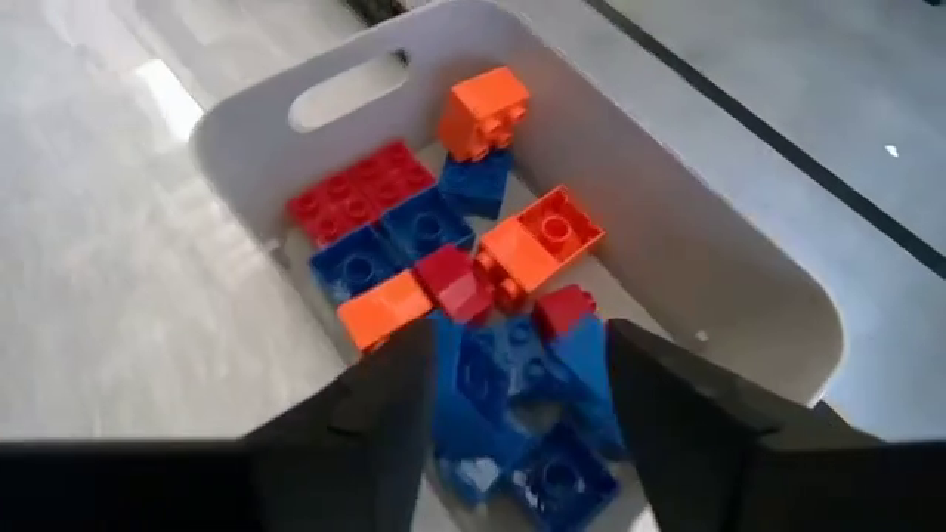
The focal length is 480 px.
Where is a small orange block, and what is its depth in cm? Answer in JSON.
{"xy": [484, 111], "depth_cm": 20.4}
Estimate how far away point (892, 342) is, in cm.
119.5
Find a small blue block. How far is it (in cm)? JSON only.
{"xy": [356, 263], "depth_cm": 20.6}
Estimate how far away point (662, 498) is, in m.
0.082
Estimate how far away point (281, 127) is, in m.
0.189
